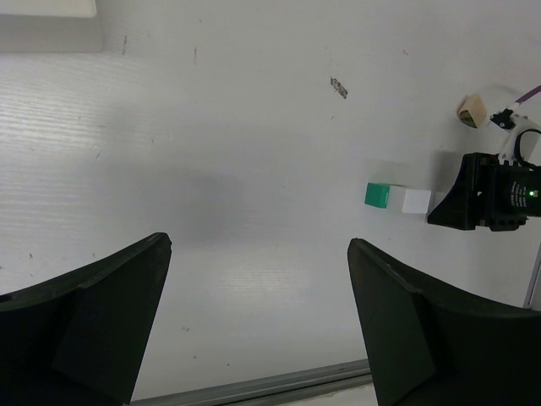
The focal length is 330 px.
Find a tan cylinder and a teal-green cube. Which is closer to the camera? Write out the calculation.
Tan cylinder: pixel (472, 111), depth ≈ 47.9 cm
Teal-green cube: pixel (378, 195), depth ≈ 43.4 cm
Compare the depths: 43.4 < 47.9
Answer: teal-green cube
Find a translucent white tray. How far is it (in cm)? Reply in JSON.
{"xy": [46, 22], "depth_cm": 21.0}
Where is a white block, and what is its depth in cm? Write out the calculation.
Location: (416, 200)
Edges: (388, 198), (429, 203)
Size in pixels = √((429 − 388)² + (203 − 198)²) = 41 px
Real size ≈ 5.2 cm
Depth = focal length × real size ÷ size in pixels = 330 × 5.2 ÷ 41 = 41.9 cm
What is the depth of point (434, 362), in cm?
7.1
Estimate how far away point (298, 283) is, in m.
0.433
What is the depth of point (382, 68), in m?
0.422
